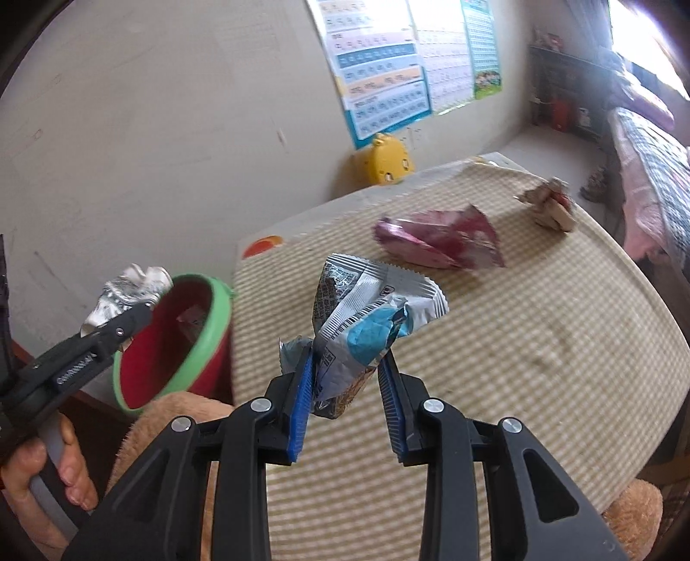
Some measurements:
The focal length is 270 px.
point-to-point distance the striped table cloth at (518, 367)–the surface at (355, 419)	15 cm
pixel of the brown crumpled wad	(550, 205)
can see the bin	yes
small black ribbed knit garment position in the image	not in the image
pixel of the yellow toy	(384, 160)
